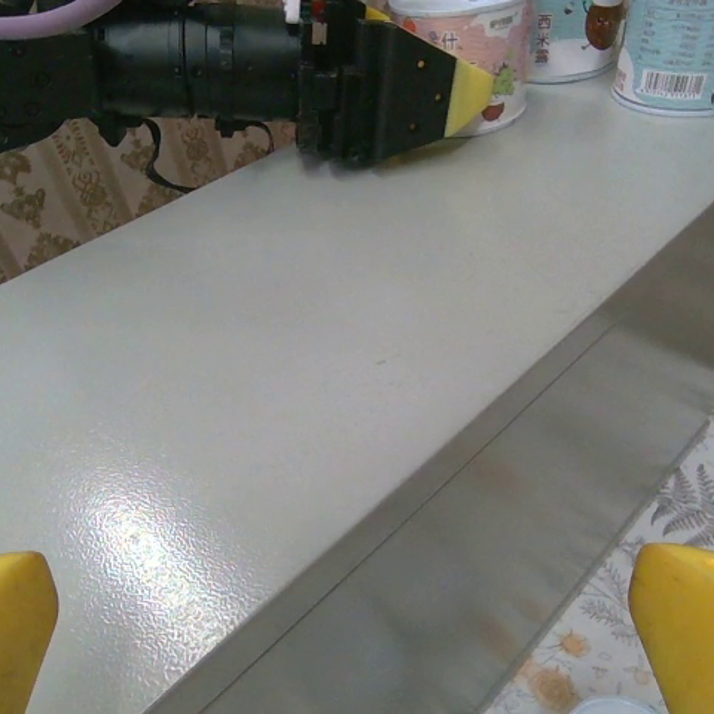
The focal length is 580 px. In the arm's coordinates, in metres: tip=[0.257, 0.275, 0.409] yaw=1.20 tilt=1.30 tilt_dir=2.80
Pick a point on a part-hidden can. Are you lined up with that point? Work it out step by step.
Part-hidden can: at (696, 58)
Going straight down, the gripper lands at: (370, 683)
Error right in the picture ~ 0.178 m
Error up in the picture ~ 0.254 m
Picture right, in the arm's axes = (cos(yaw), sin(yaw)) = (cos(1.20), sin(1.20)) = (0.362, 0.932)
Picture up, in the arm's axes = (-sin(yaw), cos(yaw)) = (-0.932, 0.362)
Move = error right * picture right + error up * picture up = 0.178 * (0.362, 0.932) + 0.254 * (-0.932, 0.362) = (-0.172, 0.258) m
Goal = tip + move = (0.257, 0.275) + (-0.172, 0.258) = (0.085, 0.533) m
Distance to move = sqrt((-0.172)**2 + 0.258**2) = 0.310 m
Lined up (within 0.02 m)? 0.310 >= 0.02, so no
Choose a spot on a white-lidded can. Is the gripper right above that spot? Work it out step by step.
White-lidded can: at (574, 45)
Going straight down, the gripper lands at: (370, 683)
Error right in the picture ~ 0.143 m
Error up in the picture ~ 0.325 m
Picture right, in the arm's axes = (cos(yaw), sin(yaw)) = (cos(1.20), sin(1.20)) = (0.362, 0.932)
Picture up, in the arm's axes = (-sin(yaw), cos(yaw)) = (-0.932, 0.362)
Move = error right * picture right + error up * picture up = 0.143 * (0.362, 0.932) + 0.325 * (-0.932, 0.362) = (-0.251, 0.251) m
Goal = tip + move = (0.257, 0.275) + (-0.251, 0.251) = (0.006, 0.526) m
Distance to move = sqrt((-0.251)**2 + 0.251**2) = 0.355 m
Lined up (within 0.02 m)? 0.355 >= 0.02, so no
